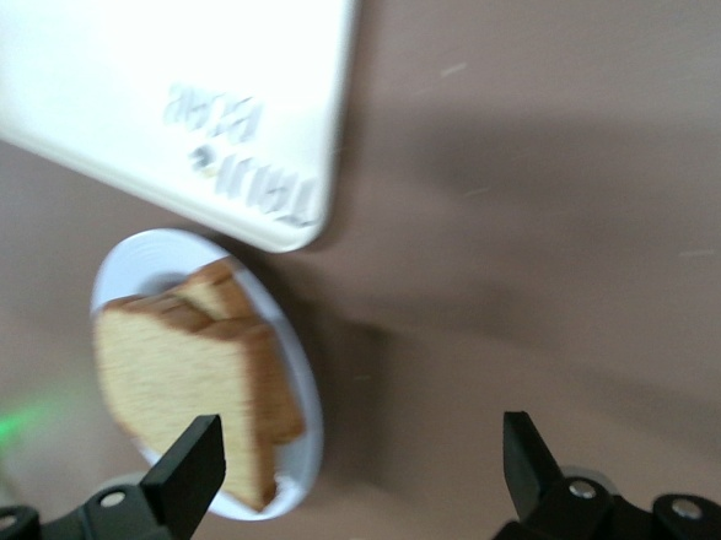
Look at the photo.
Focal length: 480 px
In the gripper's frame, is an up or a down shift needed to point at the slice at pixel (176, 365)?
down
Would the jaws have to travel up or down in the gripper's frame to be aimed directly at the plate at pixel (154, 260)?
up
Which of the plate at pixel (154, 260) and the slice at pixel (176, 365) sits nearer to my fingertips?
the slice
